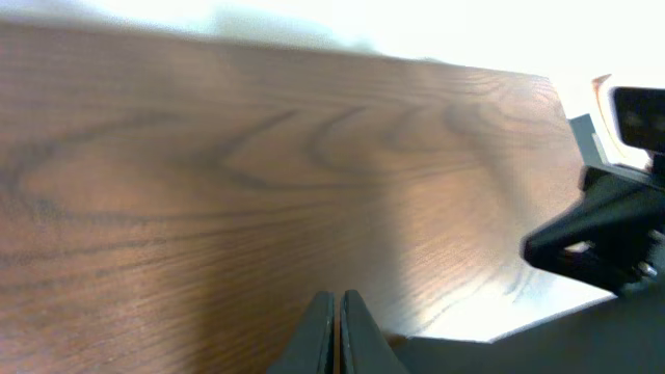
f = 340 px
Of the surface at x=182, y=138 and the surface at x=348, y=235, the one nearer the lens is the surface at x=182, y=138.
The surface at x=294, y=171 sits 29.2 cm from the camera.
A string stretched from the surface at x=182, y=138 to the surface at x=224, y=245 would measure 8.2 cm.
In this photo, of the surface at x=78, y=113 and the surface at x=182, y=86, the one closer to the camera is the surface at x=78, y=113.
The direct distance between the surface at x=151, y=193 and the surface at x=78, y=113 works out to 6.4 cm.
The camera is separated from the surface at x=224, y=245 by 24.0 cm.
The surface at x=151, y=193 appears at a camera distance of 21.9 cm.
